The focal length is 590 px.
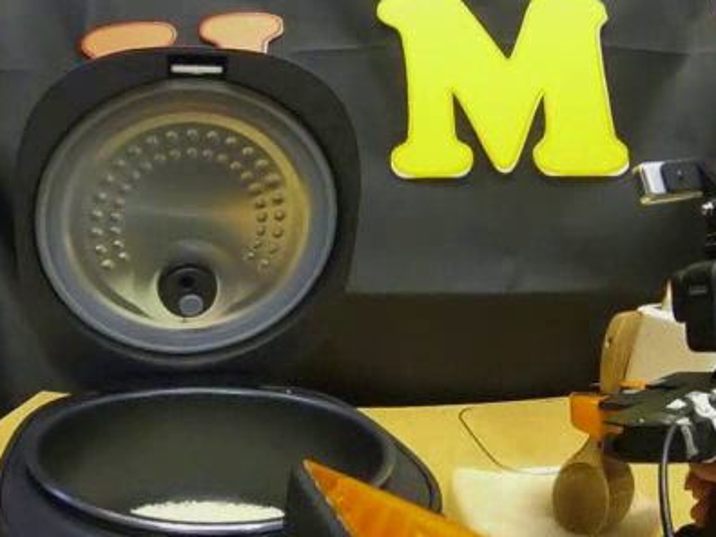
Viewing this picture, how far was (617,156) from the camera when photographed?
72.7 cm

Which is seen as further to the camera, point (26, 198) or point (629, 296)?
point (629, 296)

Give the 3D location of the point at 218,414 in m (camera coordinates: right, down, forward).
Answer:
(-0.090, 0.114, 0.374)

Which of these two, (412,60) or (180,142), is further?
(412,60)

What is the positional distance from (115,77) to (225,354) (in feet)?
0.725

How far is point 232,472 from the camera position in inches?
14.88

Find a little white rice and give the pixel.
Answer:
(205,512)

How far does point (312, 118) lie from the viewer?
337mm

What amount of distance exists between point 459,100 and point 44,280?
60.2cm

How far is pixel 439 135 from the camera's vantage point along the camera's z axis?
751mm

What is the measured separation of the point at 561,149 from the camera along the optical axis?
735 mm

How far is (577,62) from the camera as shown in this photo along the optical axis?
71.4cm

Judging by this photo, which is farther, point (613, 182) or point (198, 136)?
point (613, 182)

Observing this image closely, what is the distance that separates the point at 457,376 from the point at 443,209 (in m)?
0.262

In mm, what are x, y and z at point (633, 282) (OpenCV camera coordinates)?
(402, 26, 756)

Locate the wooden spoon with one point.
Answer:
[588, 487]

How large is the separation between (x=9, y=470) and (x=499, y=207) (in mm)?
668

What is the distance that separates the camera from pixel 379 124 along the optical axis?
757 millimetres

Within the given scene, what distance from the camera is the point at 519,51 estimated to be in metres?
0.722
